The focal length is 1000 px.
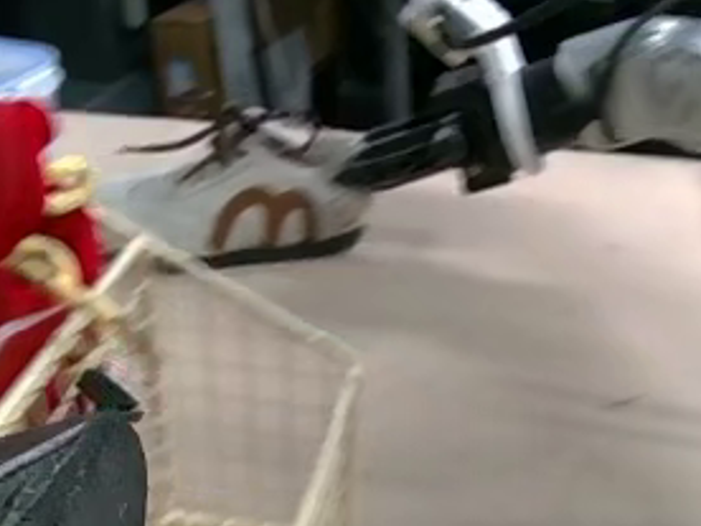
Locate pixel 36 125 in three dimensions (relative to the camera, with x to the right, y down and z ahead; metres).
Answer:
(-0.071, -0.031, 0.237)

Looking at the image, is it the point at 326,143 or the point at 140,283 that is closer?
the point at 140,283

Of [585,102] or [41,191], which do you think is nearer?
[41,191]

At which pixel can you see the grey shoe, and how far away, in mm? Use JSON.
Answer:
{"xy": [229, 207], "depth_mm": 555}

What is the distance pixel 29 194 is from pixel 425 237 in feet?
1.27

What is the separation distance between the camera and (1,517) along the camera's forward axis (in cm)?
7.0

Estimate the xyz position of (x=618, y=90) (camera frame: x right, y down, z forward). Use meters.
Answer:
(0.129, -0.082, 0.486)

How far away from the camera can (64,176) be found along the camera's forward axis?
26.4cm

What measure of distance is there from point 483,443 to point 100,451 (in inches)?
14.27

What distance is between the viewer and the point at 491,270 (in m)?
0.57

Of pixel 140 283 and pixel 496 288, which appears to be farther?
pixel 496 288

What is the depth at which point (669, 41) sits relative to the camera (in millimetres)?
466

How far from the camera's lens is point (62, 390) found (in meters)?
0.26

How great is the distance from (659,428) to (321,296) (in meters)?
0.19

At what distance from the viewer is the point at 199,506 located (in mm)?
396

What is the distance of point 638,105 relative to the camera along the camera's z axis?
0.48m

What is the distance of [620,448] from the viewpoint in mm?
433

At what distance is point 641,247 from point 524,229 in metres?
0.07
